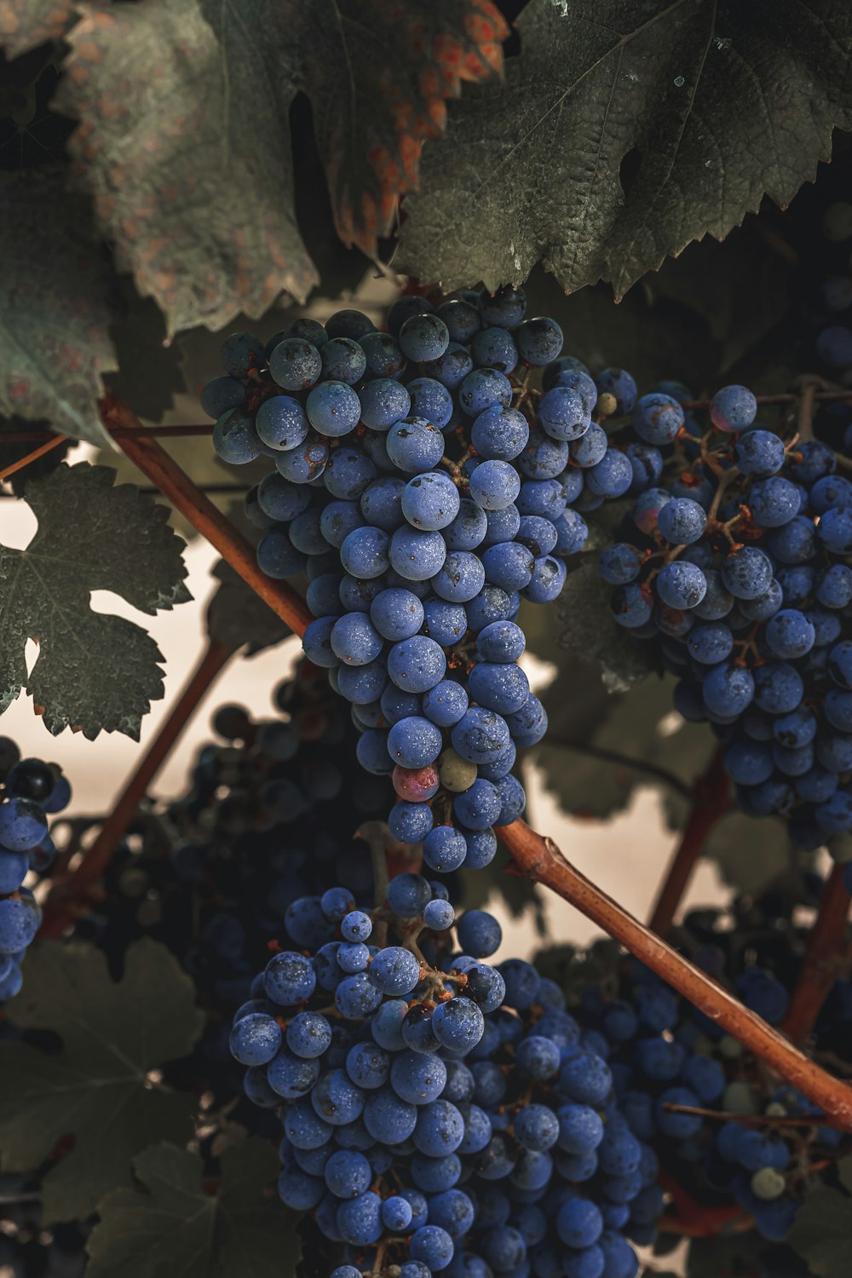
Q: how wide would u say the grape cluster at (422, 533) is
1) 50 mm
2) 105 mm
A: 2)
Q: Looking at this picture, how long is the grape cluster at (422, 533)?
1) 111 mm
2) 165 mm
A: 2)
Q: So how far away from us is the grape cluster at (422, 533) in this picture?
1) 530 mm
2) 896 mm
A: 1)
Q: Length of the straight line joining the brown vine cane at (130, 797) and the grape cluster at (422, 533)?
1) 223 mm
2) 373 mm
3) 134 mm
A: 1)
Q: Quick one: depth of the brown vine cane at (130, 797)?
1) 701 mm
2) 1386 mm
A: 1)
